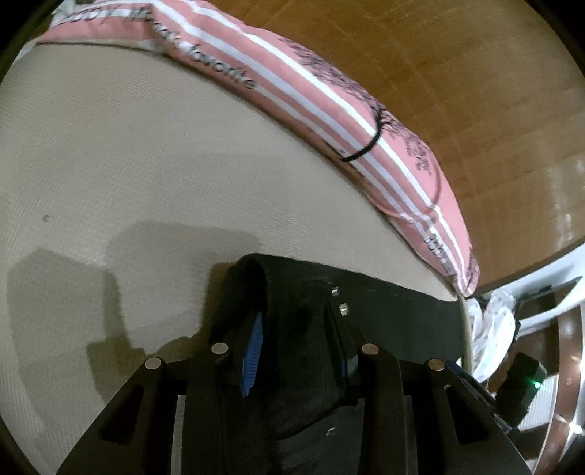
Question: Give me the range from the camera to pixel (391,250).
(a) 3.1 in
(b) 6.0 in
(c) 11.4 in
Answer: (c) 11.4 in

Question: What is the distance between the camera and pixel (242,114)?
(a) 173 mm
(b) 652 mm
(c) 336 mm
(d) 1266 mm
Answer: (a) 173 mm

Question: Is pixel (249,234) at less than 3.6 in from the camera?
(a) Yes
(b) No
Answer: (b) No

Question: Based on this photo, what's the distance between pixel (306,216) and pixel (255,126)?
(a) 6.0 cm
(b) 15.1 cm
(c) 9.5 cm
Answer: (c) 9.5 cm

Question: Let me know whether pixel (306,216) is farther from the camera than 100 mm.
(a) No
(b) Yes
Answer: (b) Yes

